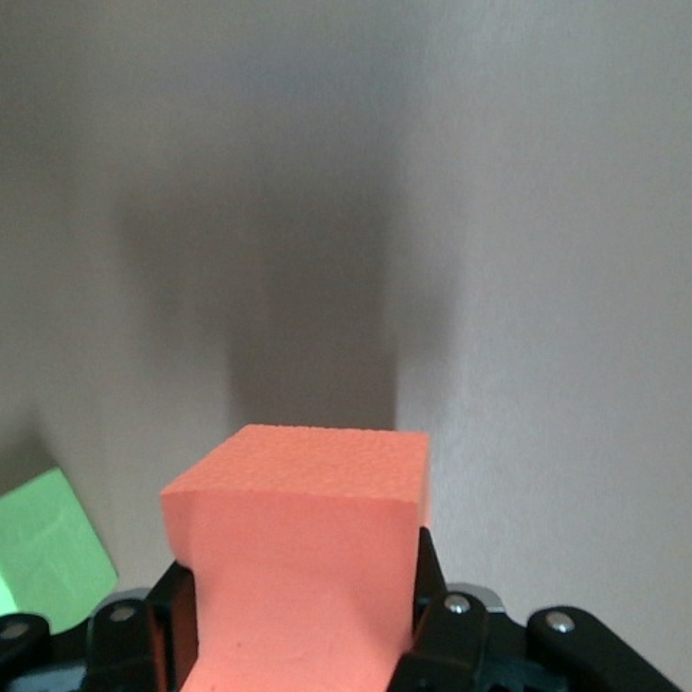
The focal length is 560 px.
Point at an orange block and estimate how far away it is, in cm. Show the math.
Location: (294, 522)
Edges: (176, 558), (415, 558)
Size in the image = 415 - 176 = 239 px
Actual size ≈ 5.3 cm
Depth = focal length * actual size / size in the image = 560 * 5.3 / 239 = 12.4 cm
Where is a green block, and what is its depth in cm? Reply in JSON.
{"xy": [25, 554], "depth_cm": 21.2}
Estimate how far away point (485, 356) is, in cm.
23.9
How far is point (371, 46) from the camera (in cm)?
23.1
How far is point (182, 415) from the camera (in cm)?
24.7
